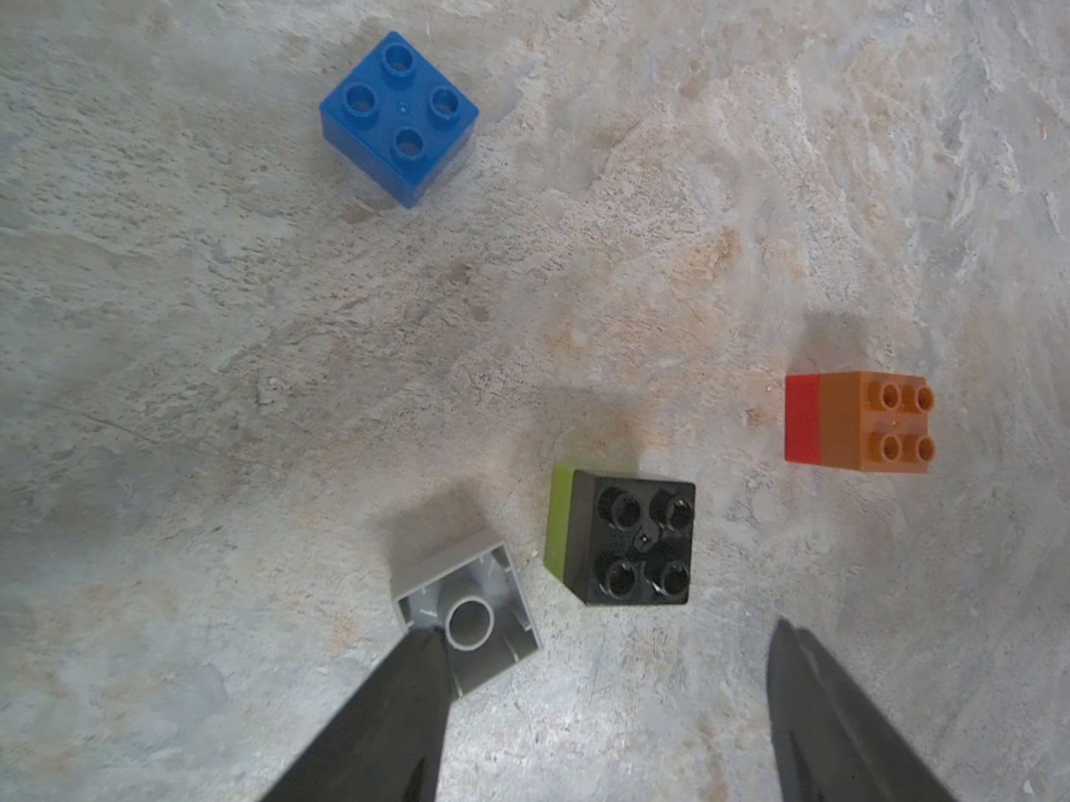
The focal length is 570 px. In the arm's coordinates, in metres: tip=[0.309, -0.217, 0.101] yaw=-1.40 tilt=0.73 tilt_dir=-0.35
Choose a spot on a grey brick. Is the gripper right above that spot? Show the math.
Grey brick: pixel (468, 606)
Spot straight below the gripper: (512, 562)
Gap right in the image ≈ -0.010 m
Gap up in the image ≈ -0.010 m
Image right, in the arm's axes = (cos(yaw), sin(yaw)) = (cos(-1.40), sin(-1.40)) = (0.170, -0.985)
Image up, in the arm's axes = (-sin(yaw), cos(yaw)) = (0.985, 0.170)
Move = gap right × image right + gap up × image up = -0.010 × (0.170, -0.985) + (-0.010) × (0.985, 0.170) = (-0.012, 0.008) m
Goal = tip + move = (0.309, -0.217) + (-0.012, 0.008) = (0.297, -0.209) m
Distance to move = √((-0.012)² + 0.008²) = 0.014 m
Lined up (within 0.02 m)? 0.014 < 0.02, so yes
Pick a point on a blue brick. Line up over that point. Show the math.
Blue brick: pixel (400, 119)
Spot straight below the gripper: (512, 562)
Gap right in the image ≈ -0.033 m
Gap up in the image ≈ 0.112 m
Image right, in the arm's axes = (cos(yaw), sin(yaw)) = (cos(-1.40), sin(-1.40)) = (0.170, -0.985)
Image up, in the arm's axes = (-sin(yaw), cos(yaw)) = (0.985, 0.170)
Move = gap right × image right + gap up × image up = -0.033 × (0.170, -0.985) + 0.112 × (0.985, 0.170) = (0.105, 0.052) m
Goal = tip + move = (0.309, -0.217) + (0.105, 0.052) = (0.414, -0.165) m
Distance to move = √(0.105² + 0.052²) = 0.117 m
Lined up to begin with (within 0.02 m)? 0.117 ≥ 0.02, so no
